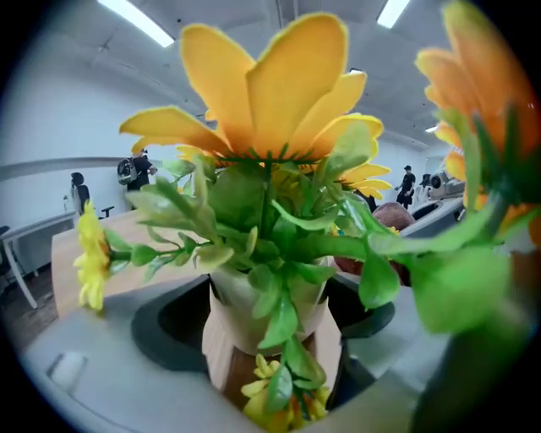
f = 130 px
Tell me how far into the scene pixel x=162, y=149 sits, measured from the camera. approx. 7.7 ft
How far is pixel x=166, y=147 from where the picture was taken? approx. 8.0 ft
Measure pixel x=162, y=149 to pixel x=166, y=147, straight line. approx. 0.5 ft
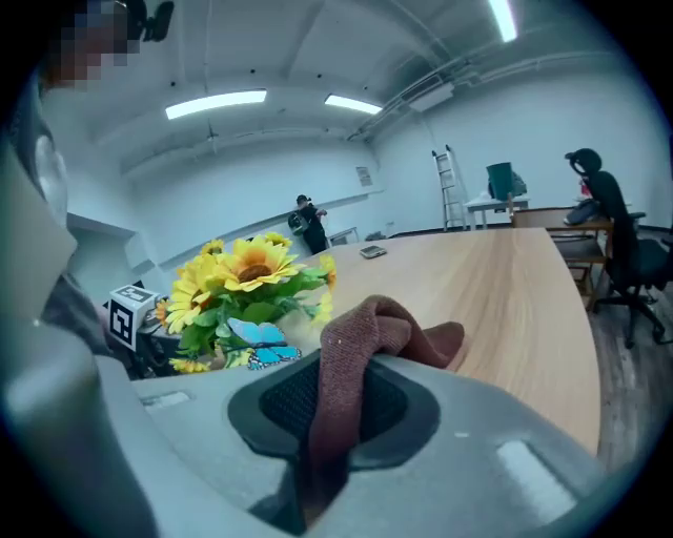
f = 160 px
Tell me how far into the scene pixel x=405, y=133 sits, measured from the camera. approx. 10.3 ft
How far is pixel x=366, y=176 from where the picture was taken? approx. 13.2 ft
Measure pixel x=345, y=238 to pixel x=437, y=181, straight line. approx. 8.7 ft
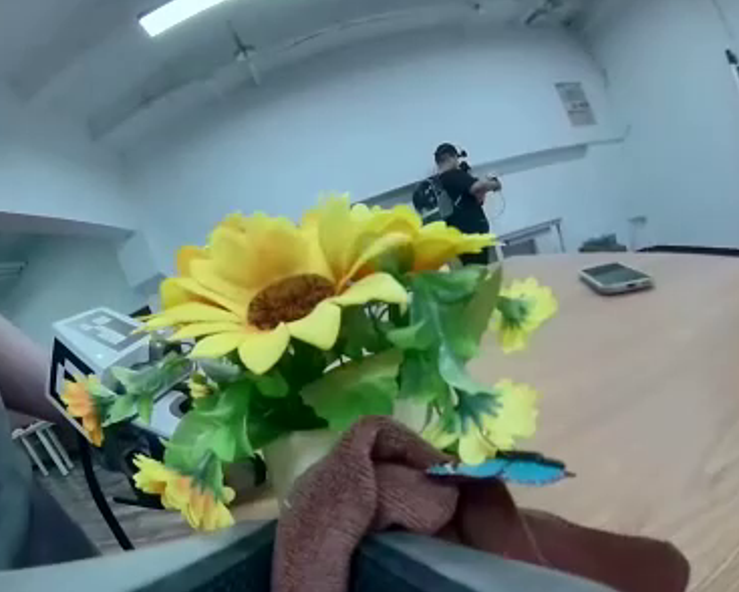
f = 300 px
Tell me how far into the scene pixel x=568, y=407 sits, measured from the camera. approx. 0.6 ft
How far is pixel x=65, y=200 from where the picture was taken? approx. 5.7 ft
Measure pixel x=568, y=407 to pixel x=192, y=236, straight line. approx. 11.2 ft
